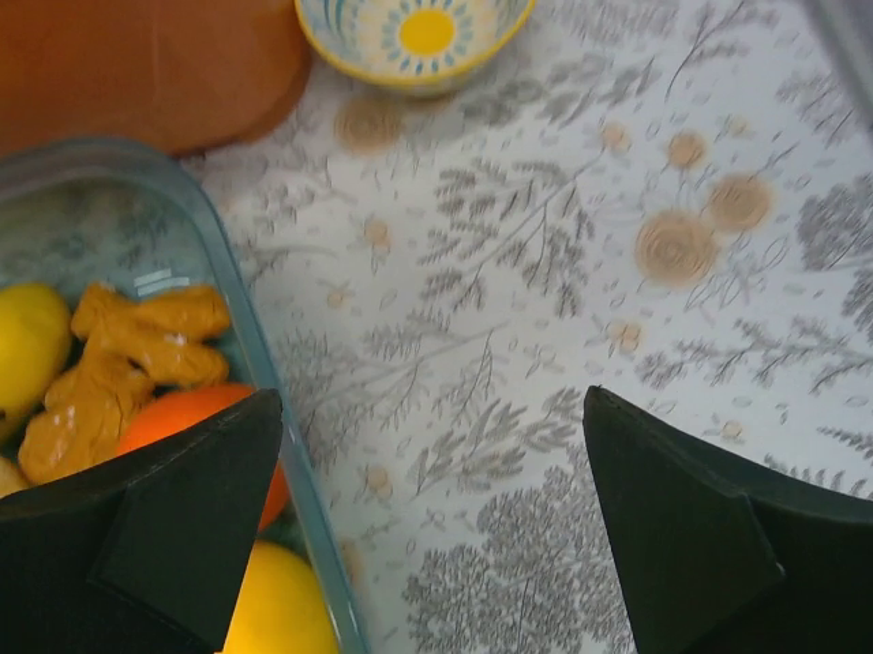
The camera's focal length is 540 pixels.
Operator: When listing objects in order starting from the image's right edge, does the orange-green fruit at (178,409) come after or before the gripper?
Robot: After.
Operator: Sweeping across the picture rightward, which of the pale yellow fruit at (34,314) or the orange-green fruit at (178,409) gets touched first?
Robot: The pale yellow fruit.
